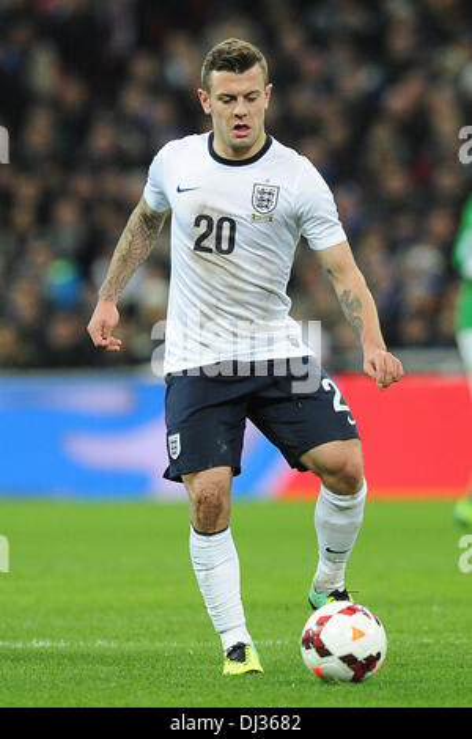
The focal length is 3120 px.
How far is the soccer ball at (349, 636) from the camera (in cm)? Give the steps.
Edge pixels: (300, 641), (387, 641)
Real size ≈ 31.9 cm
Apparent size = 387 − 300 = 87 px
Distance from the camera = focal length × real size / apparent size = 3120 × 31.9 / 87 = 1144.0 cm
